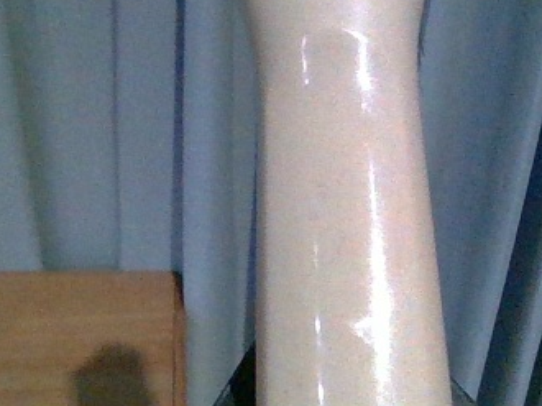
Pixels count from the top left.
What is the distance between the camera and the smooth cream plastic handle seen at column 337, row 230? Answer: 0.078 metres
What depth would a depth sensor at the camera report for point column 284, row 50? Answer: 0.089 metres
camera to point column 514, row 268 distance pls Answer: 0.846 metres
